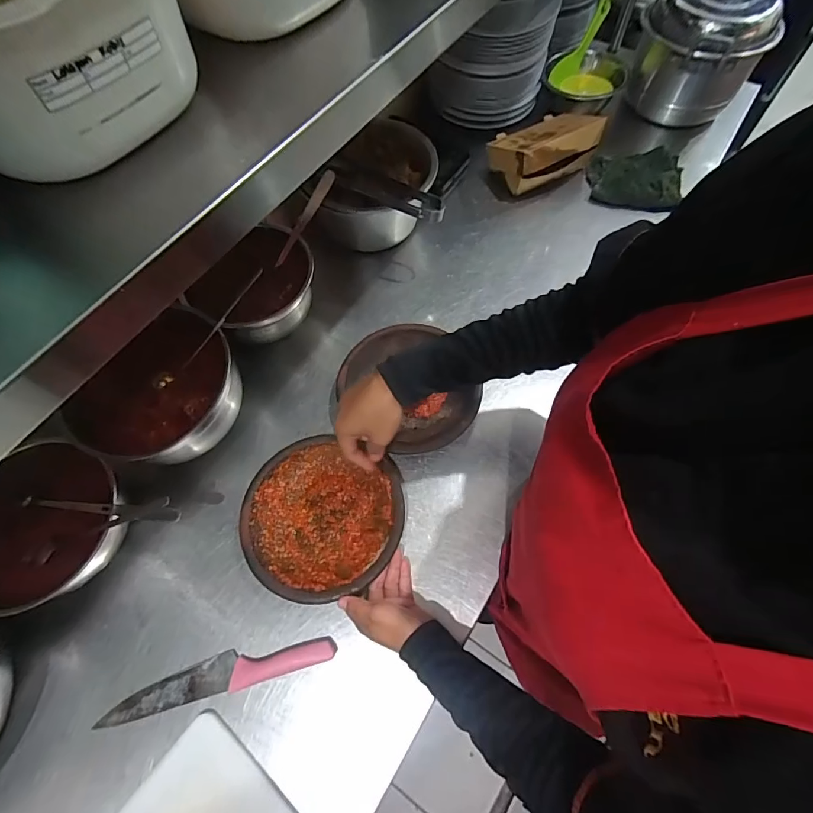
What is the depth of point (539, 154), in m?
0.715
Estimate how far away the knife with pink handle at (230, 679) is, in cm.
47.2
